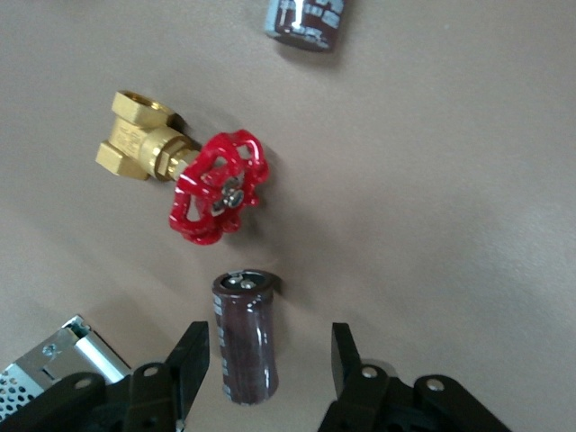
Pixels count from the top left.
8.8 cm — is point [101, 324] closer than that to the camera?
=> No
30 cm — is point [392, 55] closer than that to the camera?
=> Yes
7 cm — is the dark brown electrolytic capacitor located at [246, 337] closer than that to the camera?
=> No
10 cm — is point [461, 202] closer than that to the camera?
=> No
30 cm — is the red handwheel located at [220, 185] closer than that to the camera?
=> Yes
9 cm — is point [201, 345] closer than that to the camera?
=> No
